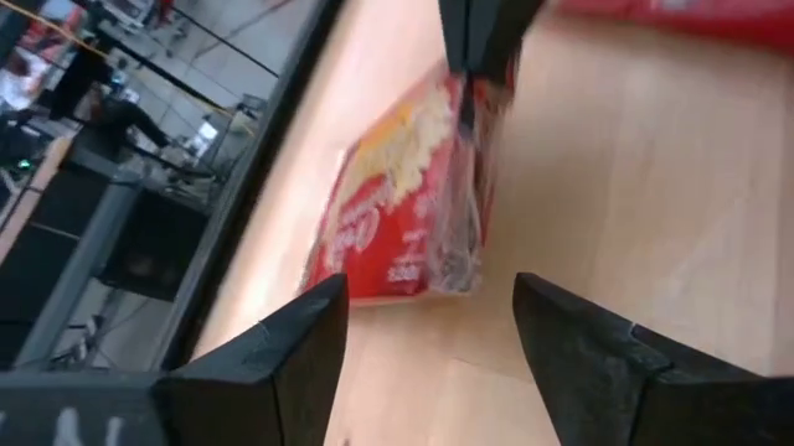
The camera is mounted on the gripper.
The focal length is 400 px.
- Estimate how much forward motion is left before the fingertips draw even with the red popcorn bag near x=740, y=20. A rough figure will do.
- Roughly 49 millimetres.
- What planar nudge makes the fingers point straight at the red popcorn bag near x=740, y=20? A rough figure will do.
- 101 millimetres to the right, 74 millimetres up.
